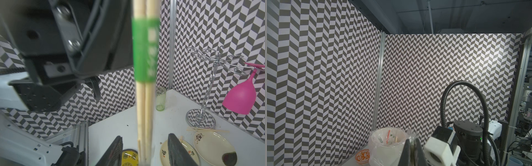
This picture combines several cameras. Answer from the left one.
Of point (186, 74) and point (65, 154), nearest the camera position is point (65, 154).
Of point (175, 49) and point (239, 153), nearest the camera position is point (239, 153).
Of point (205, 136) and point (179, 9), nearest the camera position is point (205, 136).
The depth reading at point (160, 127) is 20.7 in.
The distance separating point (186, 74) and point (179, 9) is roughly 15.5 in.
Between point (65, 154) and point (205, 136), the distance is 23.1 in.
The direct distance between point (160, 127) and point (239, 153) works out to 13.2 in.
